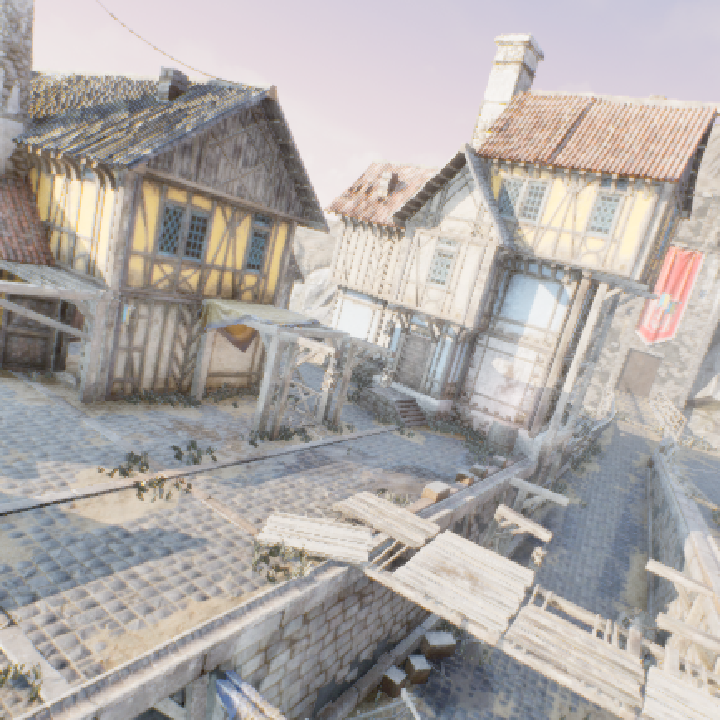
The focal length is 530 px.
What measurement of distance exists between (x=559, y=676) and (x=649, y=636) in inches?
352

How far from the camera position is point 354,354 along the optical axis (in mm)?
16263

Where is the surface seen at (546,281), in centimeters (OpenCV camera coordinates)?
(669, -278, 1875)

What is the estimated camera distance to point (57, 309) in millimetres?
14996

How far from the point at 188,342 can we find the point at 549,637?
12.3 metres

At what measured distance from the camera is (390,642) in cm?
1159

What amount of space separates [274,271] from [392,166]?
1074cm

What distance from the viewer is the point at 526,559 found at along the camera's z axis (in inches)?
705

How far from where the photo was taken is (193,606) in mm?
7521

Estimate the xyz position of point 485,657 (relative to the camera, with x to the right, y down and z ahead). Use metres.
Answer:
(3.11, 7.36, 12.53)

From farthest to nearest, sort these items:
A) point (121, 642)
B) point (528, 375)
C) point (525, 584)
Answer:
1. point (528, 375)
2. point (525, 584)
3. point (121, 642)

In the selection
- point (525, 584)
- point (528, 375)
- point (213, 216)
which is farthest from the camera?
point (528, 375)

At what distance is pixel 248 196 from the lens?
15.8 m

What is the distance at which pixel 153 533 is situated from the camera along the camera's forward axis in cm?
905

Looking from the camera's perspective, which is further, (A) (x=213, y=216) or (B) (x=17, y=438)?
(A) (x=213, y=216)

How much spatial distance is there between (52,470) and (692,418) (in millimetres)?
51047

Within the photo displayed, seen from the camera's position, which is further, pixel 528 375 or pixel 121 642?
pixel 528 375

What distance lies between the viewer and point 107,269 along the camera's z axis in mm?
13689

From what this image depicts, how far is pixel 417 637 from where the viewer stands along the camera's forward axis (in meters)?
12.3

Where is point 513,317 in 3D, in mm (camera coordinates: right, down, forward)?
(5714, -1534, 19437)

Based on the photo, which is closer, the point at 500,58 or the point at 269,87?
the point at 269,87

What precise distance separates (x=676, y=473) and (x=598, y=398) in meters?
28.4

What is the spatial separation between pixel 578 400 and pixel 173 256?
15405 mm
